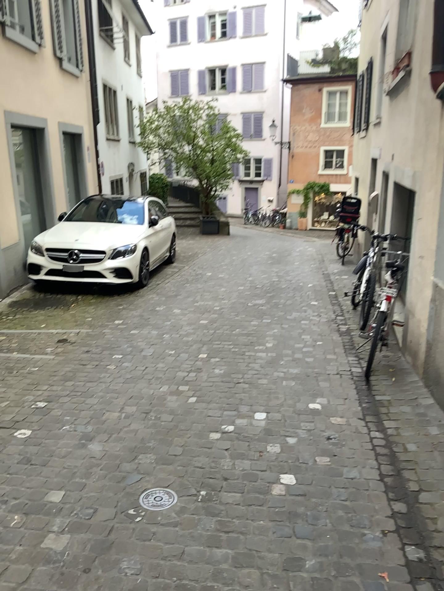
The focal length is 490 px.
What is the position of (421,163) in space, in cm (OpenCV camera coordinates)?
(158, -99, 390)

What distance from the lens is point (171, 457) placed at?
113 inches

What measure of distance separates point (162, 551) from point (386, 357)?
2874mm

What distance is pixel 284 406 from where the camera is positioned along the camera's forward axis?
3541 mm

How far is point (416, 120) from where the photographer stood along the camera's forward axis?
3918 mm

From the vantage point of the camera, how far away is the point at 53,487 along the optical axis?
2557 millimetres

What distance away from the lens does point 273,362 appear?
14.5 feet

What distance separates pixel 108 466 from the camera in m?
2.75

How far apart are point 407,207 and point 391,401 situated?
1.72m

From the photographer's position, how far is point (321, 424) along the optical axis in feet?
10.7

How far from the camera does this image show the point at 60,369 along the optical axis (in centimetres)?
424

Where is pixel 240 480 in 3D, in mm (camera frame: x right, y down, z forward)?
(104, 1028, 2639)

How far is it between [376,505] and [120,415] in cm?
175

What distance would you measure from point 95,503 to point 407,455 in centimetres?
175

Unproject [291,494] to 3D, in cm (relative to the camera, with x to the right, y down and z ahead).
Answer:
(36, 105, 252)

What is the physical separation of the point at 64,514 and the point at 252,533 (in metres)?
0.89

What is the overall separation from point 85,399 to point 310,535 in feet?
6.60

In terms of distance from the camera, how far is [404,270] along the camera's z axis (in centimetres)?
434
